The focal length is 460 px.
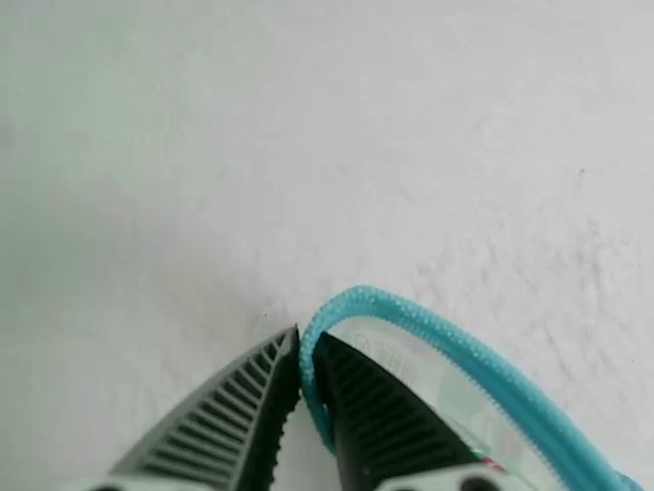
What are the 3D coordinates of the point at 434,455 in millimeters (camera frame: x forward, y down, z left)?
(84, 38, -19)

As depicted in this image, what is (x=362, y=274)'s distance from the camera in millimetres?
317

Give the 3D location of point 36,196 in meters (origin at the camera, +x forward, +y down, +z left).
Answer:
(0.319, -0.033, 0.201)

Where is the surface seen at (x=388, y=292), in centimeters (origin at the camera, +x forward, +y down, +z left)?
(31.5, 3.2, -4.2)

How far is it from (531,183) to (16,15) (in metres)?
0.40

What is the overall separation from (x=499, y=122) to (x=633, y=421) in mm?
224

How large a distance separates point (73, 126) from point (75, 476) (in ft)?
0.77

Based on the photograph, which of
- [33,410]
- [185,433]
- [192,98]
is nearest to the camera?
[185,433]

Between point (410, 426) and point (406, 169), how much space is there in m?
0.26

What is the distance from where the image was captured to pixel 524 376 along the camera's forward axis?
1.005 feet

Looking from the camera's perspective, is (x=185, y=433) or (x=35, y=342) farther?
(x=35, y=342)

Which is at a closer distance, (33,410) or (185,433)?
(185,433)

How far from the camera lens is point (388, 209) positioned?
12.87 inches

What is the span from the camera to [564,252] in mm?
325

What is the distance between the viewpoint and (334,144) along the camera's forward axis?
1.100 feet

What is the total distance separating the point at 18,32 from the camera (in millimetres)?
342

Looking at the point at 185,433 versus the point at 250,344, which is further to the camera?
the point at 250,344

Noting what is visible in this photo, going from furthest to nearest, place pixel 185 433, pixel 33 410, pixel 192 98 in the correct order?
pixel 192 98 → pixel 33 410 → pixel 185 433

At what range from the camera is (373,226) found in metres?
0.32

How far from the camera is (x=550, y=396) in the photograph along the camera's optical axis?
305 mm

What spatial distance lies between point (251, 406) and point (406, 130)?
0.28 meters

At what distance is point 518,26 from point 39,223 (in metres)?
0.38

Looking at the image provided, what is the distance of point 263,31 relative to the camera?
35.1cm
